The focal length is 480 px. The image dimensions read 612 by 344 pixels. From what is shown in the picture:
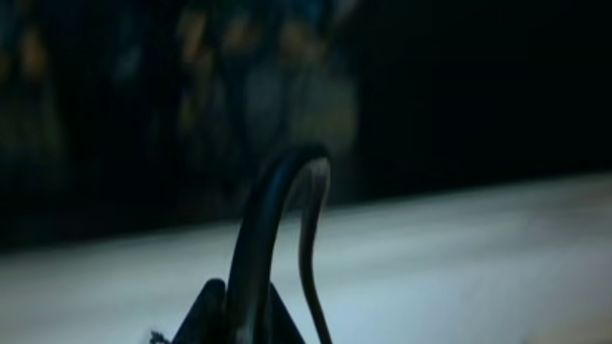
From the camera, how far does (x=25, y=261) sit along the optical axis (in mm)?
337

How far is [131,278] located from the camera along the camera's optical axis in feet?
1.187

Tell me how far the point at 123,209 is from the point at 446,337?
0.313 metres

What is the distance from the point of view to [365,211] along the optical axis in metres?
0.396

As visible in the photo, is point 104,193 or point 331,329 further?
point 331,329

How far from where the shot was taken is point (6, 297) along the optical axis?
1.115 ft

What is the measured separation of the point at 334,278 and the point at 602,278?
0.254 m

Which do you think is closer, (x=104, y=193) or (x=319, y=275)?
(x=104, y=193)

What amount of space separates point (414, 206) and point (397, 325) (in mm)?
115

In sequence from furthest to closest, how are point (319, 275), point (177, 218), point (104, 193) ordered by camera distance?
point (319, 275) > point (177, 218) > point (104, 193)

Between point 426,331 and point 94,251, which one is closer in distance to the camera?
point 94,251

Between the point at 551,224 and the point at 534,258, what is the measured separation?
33 millimetres

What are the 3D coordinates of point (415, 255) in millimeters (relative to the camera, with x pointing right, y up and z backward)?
(88, -68, -420)

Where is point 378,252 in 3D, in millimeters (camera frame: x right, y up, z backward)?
(57, -65, -410)

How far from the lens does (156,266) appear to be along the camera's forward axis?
0.364 m

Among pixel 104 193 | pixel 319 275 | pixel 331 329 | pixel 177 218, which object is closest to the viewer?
pixel 104 193

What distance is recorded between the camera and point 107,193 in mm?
336

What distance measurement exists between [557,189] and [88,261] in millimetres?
389

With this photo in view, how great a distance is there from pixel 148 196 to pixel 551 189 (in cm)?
33.4

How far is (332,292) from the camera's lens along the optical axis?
0.414 meters

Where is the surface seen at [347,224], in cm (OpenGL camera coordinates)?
(3.1, -4.1, -39.6)

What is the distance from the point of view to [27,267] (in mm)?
338

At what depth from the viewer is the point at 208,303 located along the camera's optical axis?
0.084 m
